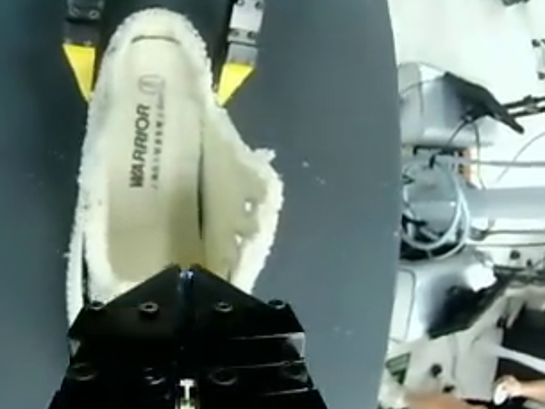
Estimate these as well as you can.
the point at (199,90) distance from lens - 21.5 cm
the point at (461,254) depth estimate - 108.9 cm
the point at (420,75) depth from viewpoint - 95.2 cm
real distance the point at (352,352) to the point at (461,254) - 92.8 cm
